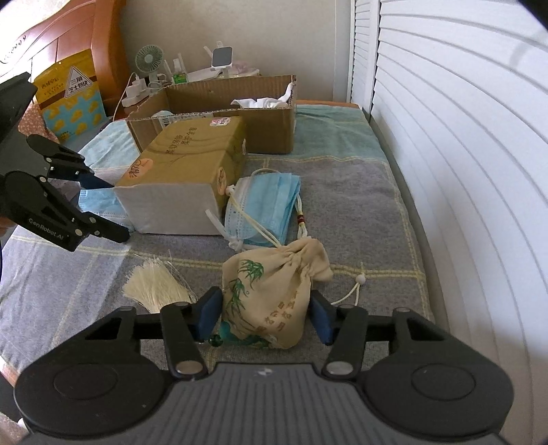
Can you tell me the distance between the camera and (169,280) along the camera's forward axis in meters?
0.184

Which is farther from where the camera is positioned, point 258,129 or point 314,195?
point 258,129

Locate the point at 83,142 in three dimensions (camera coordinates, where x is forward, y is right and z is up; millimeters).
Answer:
(650, -603, 310)

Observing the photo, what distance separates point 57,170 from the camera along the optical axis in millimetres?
191

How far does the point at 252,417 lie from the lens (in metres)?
0.041

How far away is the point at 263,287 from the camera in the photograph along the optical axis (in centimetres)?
12.7

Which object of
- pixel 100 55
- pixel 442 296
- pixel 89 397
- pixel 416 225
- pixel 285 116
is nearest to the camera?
pixel 89 397

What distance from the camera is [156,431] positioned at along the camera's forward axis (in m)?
0.035

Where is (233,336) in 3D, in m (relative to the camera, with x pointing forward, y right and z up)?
(0.131, -0.017, -0.055)

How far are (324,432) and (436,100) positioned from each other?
0.265 metres

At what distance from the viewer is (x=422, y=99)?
20.5 centimetres

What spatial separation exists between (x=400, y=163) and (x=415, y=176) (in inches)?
2.16

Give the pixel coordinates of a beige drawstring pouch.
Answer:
(274, 301)

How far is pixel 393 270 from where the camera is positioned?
18.3 cm

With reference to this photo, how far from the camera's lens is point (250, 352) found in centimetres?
15.2

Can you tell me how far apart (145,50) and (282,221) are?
0.843m

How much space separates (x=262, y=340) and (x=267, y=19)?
99.9 centimetres

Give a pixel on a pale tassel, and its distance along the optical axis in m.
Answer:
(158, 288), 0.171 m

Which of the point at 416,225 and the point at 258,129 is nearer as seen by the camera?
the point at 416,225
